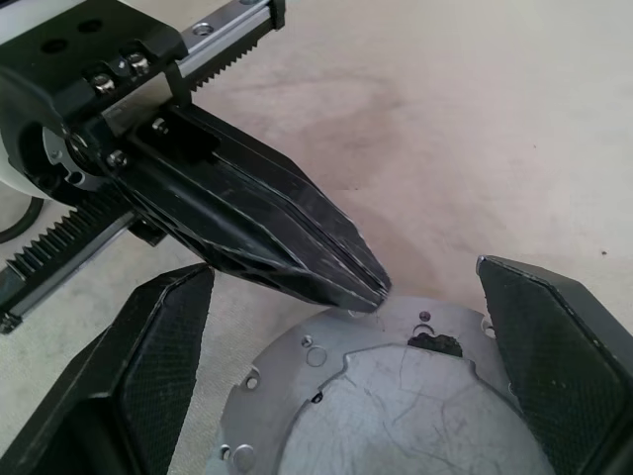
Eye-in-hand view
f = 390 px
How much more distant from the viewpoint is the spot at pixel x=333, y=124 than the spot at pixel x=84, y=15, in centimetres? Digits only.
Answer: 13.6
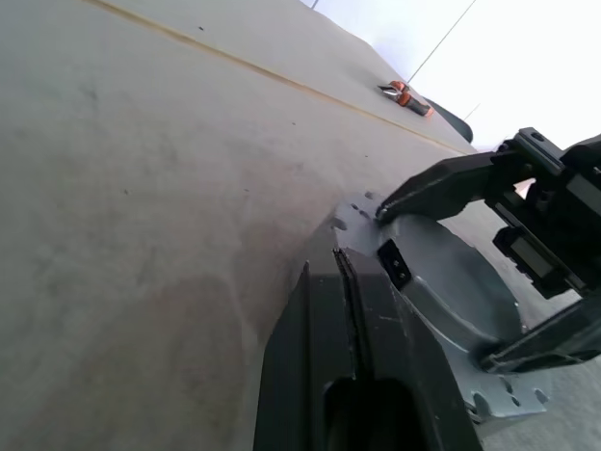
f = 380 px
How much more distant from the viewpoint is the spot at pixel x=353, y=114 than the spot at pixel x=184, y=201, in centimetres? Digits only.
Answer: 22.2
